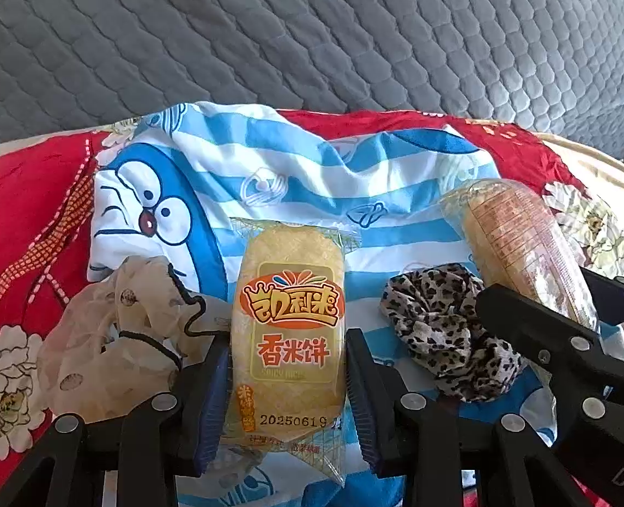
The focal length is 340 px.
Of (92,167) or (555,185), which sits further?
(555,185)

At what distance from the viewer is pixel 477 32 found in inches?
16.74

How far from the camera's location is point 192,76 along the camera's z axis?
38.5 centimetres

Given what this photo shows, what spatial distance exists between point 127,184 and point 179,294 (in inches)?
4.94

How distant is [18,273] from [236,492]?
0.21 m

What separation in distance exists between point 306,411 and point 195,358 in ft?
0.13

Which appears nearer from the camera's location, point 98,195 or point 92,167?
point 98,195

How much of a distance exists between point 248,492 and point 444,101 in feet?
1.89

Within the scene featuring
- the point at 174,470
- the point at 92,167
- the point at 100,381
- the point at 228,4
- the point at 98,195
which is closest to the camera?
the point at 174,470

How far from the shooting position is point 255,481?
13.1 centimetres

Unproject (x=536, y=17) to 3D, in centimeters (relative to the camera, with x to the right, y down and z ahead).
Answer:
(43.5, -44.1, 40.9)

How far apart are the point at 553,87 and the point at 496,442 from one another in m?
0.76

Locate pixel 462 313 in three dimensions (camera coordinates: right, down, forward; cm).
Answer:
(9.0, 3.6, 18.5)

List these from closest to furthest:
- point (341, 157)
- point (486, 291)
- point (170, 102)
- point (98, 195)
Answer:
1. point (486, 291)
2. point (98, 195)
3. point (341, 157)
4. point (170, 102)

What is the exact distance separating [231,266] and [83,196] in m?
0.16

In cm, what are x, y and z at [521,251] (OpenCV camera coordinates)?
(7.9, -0.1, 10.9)

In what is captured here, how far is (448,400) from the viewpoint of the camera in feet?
0.57

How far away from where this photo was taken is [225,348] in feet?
0.34

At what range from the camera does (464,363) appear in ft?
0.54

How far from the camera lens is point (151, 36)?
0.33m

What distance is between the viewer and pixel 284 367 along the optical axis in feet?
0.33

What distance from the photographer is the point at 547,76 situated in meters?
0.49

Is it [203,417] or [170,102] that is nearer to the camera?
[203,417]
